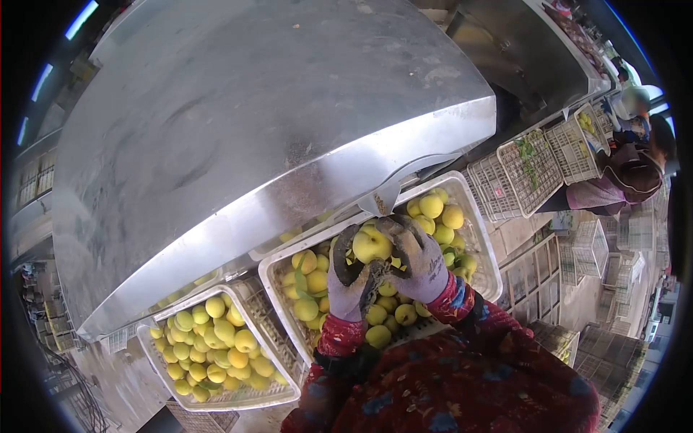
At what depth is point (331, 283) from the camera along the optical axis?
309 mm

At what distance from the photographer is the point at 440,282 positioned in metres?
0.28

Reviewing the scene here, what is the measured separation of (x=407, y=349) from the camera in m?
0.41

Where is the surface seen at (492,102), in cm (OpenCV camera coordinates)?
(16.0, -13.7, 17.9)

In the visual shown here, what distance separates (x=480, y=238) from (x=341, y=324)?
42.1cm

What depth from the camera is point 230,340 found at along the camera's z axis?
1.615 ft

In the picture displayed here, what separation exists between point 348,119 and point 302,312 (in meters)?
0.44

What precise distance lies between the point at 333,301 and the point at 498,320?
10.70 inches

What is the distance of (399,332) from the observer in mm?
547

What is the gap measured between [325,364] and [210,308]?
425mm

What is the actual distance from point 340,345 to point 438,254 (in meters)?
0.19

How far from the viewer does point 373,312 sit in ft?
1.77

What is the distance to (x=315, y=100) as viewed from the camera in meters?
0.16

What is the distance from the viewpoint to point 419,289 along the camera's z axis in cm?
28.4

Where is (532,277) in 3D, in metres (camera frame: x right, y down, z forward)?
(1.697, 0.477, 1.482)

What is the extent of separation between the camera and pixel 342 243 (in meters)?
0.32

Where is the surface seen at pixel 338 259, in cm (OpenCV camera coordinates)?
(-1.4, 4.8, 31.7)

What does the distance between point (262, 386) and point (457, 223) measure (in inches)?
28.74
